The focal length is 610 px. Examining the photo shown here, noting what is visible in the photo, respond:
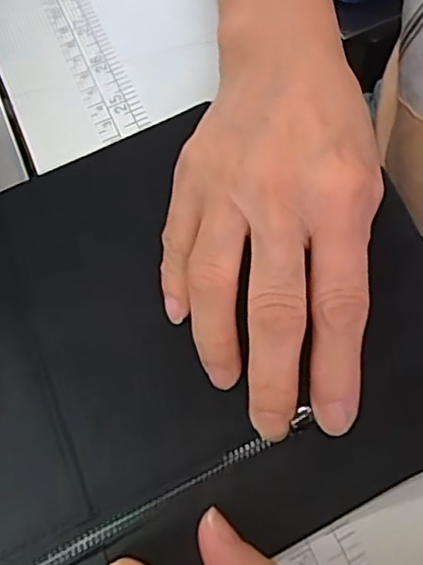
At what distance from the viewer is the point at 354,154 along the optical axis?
196 mm

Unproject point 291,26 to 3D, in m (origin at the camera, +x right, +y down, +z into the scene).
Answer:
(0.031, -0.100, 0.224)

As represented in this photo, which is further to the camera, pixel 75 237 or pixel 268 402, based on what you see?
pixel 75 237

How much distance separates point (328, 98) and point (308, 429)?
11.3cm

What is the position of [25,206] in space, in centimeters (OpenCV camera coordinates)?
(-7.8, -3.3, 25.5)

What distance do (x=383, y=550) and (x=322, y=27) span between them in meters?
0.180

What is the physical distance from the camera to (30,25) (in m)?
0.283

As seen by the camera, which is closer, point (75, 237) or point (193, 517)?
point (193, 517)

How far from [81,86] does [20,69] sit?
0.099ft

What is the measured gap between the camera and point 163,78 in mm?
270

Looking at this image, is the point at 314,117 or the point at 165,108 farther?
the point at 165,108

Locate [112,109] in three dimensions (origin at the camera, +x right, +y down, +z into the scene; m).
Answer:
(-0.045, -0.079, 0.266)

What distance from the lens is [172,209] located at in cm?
22.0

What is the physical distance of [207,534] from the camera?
0.207 metres

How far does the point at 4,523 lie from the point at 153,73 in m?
0.184

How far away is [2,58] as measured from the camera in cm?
27.5

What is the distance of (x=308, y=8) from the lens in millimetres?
226

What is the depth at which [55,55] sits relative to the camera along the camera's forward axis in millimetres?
277

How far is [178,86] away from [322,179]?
0.355 feet

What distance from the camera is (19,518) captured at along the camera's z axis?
8.59 inches

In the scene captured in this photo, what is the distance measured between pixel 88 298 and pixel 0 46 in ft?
0.433
